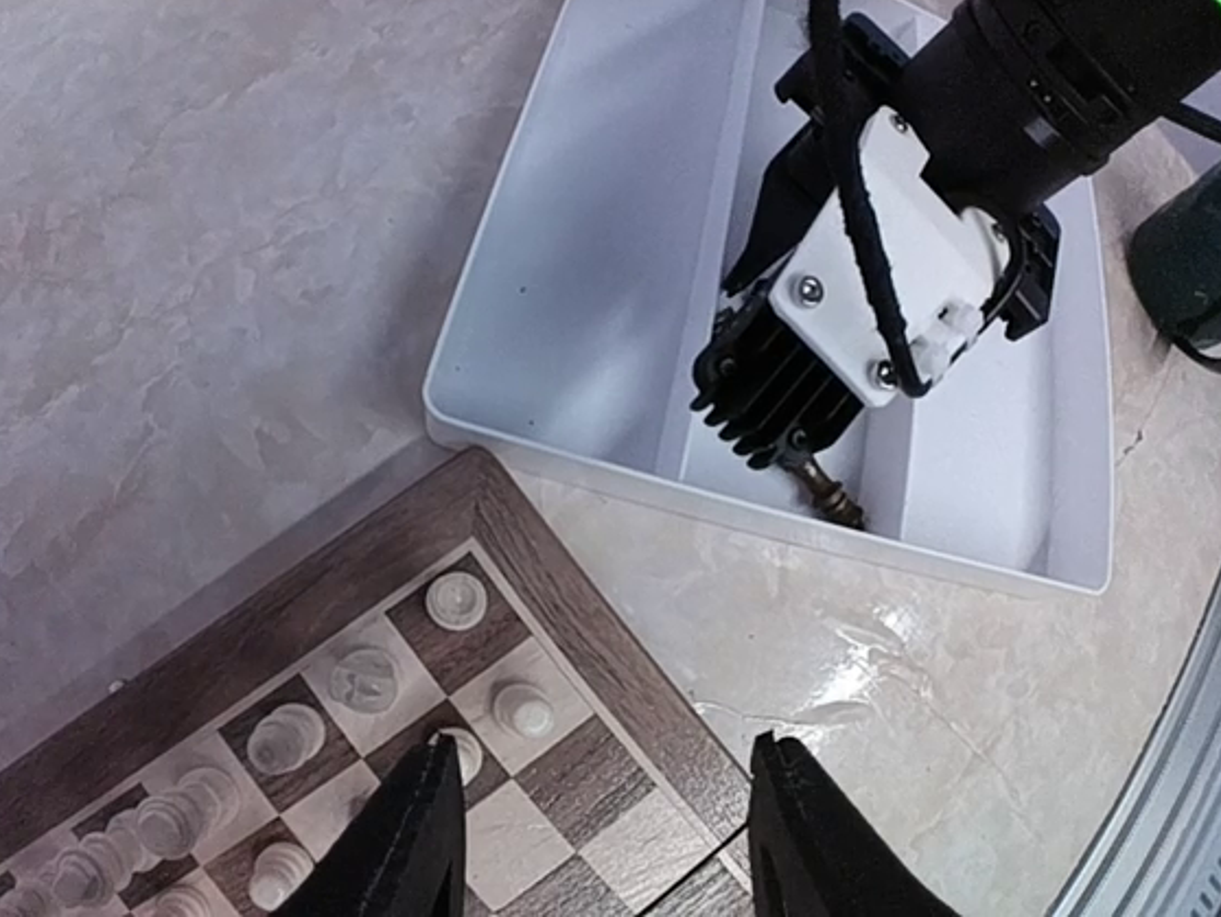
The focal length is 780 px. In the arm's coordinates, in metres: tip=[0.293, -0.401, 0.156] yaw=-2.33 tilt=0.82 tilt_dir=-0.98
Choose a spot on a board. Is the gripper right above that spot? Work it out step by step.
Board: at (615, 813)
Where the gripper would land: (509, 715)
Error right in the image ≈ 0.031 m
Error up in the image ≈ -0.031 m
Image right, in the arm's axes = (cos(yaw), sin(yaw)) = (cos(-2.33), sin(-2.33)) = (-0.688, -0.725)
Image up, in the arm's axes = (-sin(yaw), cos(yaw)) = (0.725, -0.688)
Move = error right × image right + error up × image up = 0.031 × (-0.688, -0.725) + (-0.031) × (0.725, -0.688) = (-0.044, -0.001) m
Goal = tip + move = (0.293, -0.401) + (-0.044, -0.001) = (0.249, -0.402) m
Distance to move = √((-0.044)² + (-0.001)²) = 0.044 m
Lined up (within 0.02 m)? 0.044 ≥ 0.02, so no
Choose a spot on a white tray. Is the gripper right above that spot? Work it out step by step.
White tray: at (653, 123)
Where the gripper would land: (509, 715)
Error right in the image ≈ 0.058 m
Error up in the image ≈ 0.225 m
Image right, in the arm's axes = (cos(yaw), sin(yaw)) = (cos(-2.33), sin(-2.33)) = (-0.688, -0.725)
Image up, in the arm's axes = (-sin(yaw), cos(yaw)) = (0.725, -0.688)
Move = error right × image right + error up × image up = 0.058 × (-0.688, -0.725) + 0.225 × (0.725, -0.688) = (0.123, -0.197) m
Goal = tip + move = (0.293, -0.401) + (0.123, -0.197) = (0.416, -0.598) m
Distance to move = √(0.123² + (-0.197)²) = 0.232 m
Lined up (within 0.02 m)? 0.232 ≥ 0.02, so no
